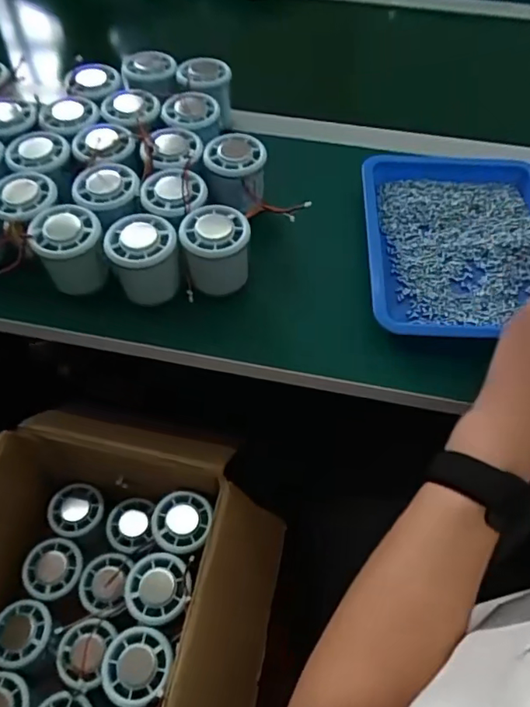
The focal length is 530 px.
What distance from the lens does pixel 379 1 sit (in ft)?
2.644

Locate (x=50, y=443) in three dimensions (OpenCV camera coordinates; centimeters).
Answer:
(-20.2, 8.5, 49.9)

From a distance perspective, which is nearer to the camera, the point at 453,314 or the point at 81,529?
the point at 453,314

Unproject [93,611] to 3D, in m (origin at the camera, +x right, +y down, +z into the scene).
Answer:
(-0.164, 0.247, 0.506)

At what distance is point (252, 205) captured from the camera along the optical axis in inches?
19.24

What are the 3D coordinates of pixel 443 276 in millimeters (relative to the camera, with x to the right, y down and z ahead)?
(160, -70, 476)

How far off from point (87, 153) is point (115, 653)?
434 millimetres

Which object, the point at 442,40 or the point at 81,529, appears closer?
the point at 81,529

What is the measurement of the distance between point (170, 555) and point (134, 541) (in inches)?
3.21

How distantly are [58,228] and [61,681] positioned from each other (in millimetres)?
400

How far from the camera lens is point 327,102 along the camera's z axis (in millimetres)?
957

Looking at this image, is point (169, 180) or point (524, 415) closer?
point (524, 415)

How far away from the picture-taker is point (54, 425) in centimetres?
49.4

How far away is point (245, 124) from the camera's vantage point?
609mm

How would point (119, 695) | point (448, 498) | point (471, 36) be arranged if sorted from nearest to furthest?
point (448, 498) < point (119, 695) < point (471, 36)

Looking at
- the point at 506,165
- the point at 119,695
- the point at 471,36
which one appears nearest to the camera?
the point at 119,695

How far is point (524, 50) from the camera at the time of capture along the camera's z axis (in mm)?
789

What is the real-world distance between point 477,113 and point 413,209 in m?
0.534

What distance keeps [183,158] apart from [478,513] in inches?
14.95

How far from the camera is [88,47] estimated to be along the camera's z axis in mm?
1064

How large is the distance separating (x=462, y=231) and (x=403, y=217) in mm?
56

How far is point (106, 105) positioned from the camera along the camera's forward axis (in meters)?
0.522

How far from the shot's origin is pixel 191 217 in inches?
17.23
